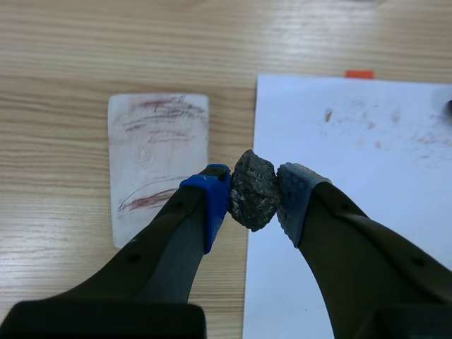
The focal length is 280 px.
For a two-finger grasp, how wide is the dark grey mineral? 2.4 cm
